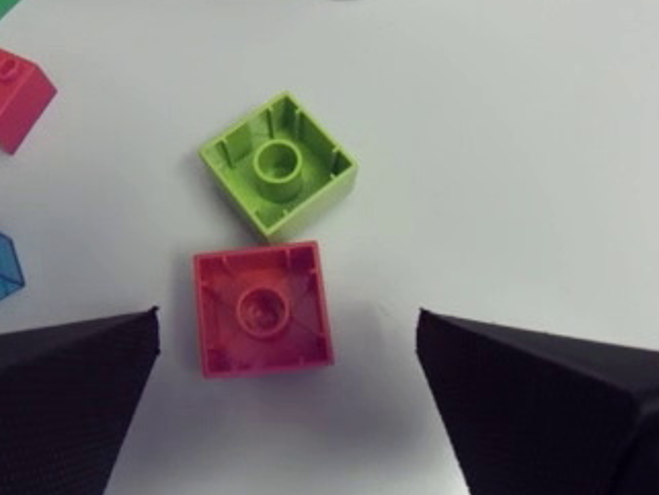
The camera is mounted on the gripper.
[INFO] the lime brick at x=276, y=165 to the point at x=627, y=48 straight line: 18 centimeters
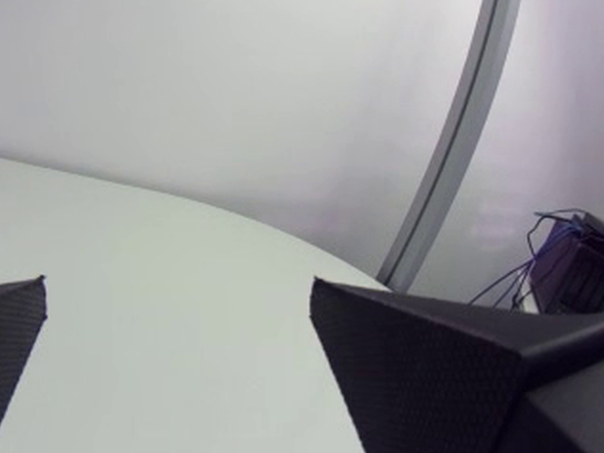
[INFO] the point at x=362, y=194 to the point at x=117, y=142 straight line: 54 centimeters
